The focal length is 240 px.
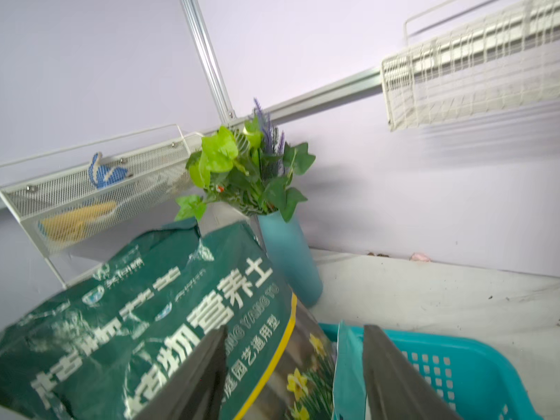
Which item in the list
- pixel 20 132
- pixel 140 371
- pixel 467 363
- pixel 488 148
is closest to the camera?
pixel 140 371

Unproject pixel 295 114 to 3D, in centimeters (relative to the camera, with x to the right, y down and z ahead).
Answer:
(3.9, -21.7, 56.5)

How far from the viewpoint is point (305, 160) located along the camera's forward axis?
407mm

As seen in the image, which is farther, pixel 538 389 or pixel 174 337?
pixel 538 389

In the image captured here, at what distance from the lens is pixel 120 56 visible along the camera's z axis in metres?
0.513

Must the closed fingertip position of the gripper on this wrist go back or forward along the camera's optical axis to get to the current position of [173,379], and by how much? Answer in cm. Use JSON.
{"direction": "back", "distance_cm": 2.6}

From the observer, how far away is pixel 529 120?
0.323 m

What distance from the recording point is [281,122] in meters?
0.601

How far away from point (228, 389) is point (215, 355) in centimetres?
13.4

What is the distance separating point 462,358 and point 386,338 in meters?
0.252

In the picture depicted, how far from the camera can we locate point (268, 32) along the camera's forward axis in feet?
1.726

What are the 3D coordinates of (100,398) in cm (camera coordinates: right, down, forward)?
(-14.2, 13.9, 19.7)

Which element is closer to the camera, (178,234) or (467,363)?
(467,363)

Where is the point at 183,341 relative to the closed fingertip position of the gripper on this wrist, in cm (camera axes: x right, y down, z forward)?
(-8.7, 5.5, 11.0)

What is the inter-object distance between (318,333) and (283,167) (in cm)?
25.2

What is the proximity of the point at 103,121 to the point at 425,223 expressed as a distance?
0.688 meters

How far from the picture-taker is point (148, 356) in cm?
20.6

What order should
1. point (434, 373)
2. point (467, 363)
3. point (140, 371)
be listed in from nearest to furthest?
1. point (140, 371)
2. point (467, 363)
3. point (434, 373)

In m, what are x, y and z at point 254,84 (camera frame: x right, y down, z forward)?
(-0.065, -0.305, 0.611)

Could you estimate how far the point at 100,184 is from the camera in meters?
0.432

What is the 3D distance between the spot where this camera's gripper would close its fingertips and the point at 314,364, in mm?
169

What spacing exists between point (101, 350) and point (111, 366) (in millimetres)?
28

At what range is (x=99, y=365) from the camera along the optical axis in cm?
21.8

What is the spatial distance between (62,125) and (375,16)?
59.0cm

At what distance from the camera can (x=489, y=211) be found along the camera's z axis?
39.7 centimetres

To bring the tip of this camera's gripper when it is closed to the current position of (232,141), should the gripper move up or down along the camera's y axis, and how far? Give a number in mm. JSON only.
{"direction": "up", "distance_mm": 139}

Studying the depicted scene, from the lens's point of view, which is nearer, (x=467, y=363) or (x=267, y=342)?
(x=267, y=342)
